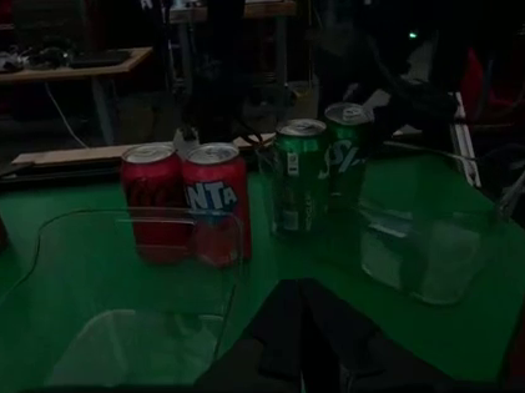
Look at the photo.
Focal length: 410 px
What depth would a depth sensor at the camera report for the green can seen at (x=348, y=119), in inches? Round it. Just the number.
18
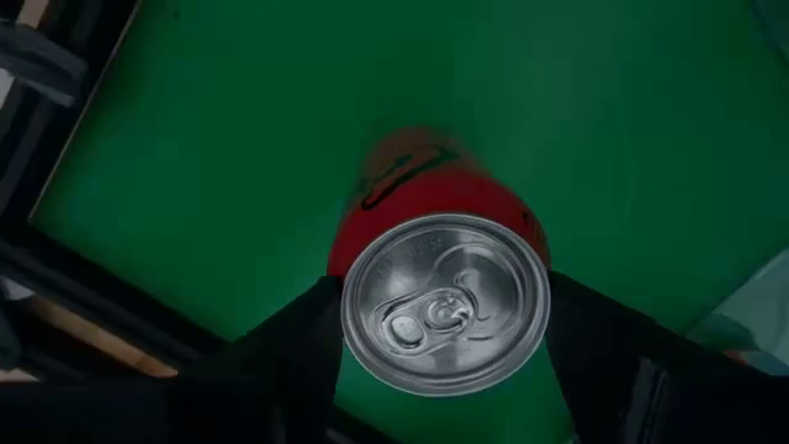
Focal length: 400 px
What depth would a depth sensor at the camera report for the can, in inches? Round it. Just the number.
4
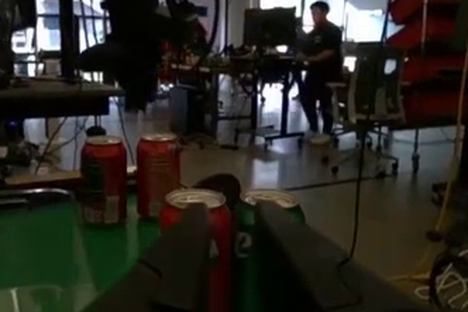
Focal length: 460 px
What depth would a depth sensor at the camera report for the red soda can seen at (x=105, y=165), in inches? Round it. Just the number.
25
